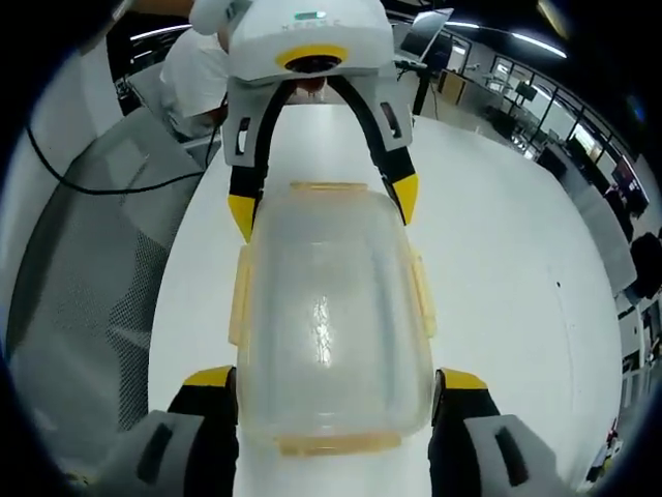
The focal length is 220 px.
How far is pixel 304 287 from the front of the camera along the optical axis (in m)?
0.118

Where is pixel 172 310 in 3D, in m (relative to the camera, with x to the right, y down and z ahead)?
(-0.162, 0.047, 0.177)

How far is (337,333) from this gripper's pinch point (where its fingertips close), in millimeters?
28

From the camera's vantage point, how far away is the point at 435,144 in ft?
1.221

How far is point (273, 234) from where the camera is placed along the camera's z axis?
0.434 feet

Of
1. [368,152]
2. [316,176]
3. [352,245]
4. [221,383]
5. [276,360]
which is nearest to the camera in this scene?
[221,383]

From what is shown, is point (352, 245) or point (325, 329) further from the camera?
point (352, 245)

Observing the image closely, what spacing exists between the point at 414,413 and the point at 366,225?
0.117 metres

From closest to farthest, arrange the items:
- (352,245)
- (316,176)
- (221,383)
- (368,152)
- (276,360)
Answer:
(221,383), (276,360), (352,245), (316,176), (368,152)

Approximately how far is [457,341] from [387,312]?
0.422ft

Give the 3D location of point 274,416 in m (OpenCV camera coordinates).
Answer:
(-0.029, 0.079, 0.090)

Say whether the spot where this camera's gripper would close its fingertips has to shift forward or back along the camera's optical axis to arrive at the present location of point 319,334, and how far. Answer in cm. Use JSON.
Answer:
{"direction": "back", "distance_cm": 2.0}

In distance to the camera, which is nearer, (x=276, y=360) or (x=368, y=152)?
(x=276, y=360)

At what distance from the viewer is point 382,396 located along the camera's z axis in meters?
0.095

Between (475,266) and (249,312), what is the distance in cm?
25.0

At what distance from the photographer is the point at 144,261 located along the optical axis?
0.197 metres

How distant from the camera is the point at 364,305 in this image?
0.114 meters

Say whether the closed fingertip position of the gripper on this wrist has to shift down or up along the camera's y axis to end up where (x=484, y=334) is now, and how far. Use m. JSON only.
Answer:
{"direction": "down", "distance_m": 0.021}

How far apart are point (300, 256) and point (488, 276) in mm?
234

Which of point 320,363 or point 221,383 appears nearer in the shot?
point 221,383

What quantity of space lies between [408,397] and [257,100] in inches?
7.57

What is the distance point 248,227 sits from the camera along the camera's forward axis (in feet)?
0.518

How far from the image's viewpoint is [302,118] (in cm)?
38.3

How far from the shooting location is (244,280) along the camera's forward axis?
123 mm

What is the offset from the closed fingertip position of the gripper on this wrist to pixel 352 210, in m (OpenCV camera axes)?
(0.003, -0.091, 0.015)

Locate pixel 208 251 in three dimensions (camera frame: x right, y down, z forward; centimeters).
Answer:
(-13.5, -1.4, 21.3)

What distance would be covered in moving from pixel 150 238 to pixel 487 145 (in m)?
0.787
